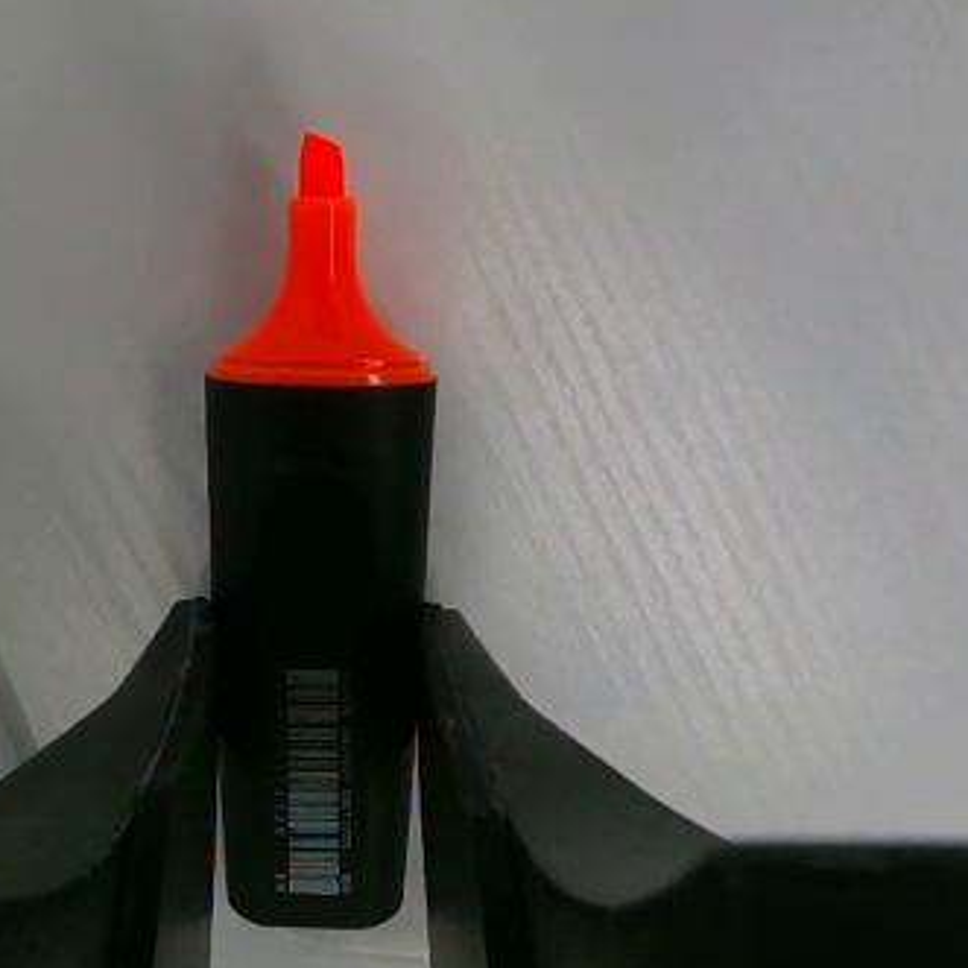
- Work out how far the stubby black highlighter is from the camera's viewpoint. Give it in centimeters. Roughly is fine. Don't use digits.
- thirteen centimetres
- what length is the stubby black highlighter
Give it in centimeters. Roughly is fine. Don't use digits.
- ten centimetres
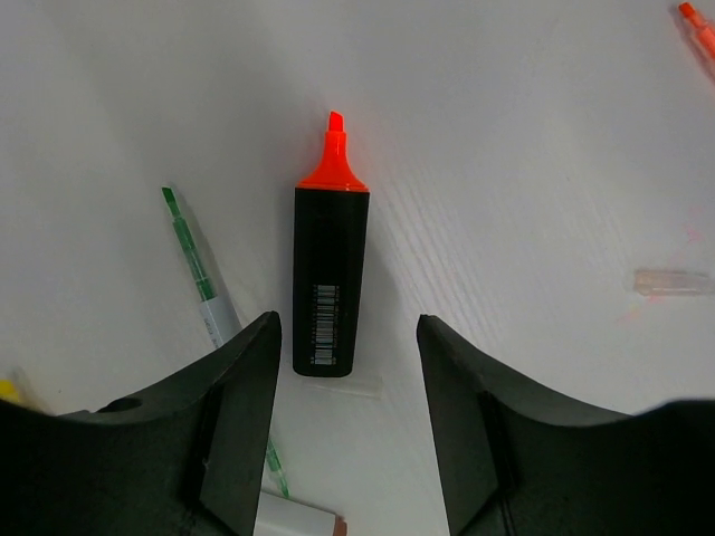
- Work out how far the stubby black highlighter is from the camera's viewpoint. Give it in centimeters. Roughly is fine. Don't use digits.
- sixteen centimetres
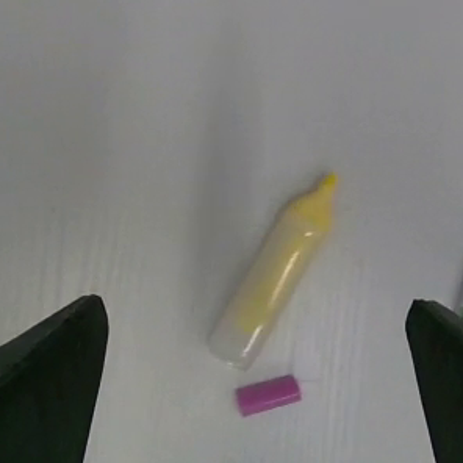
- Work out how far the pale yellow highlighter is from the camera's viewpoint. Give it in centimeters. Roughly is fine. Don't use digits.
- twenty-nine centimetres
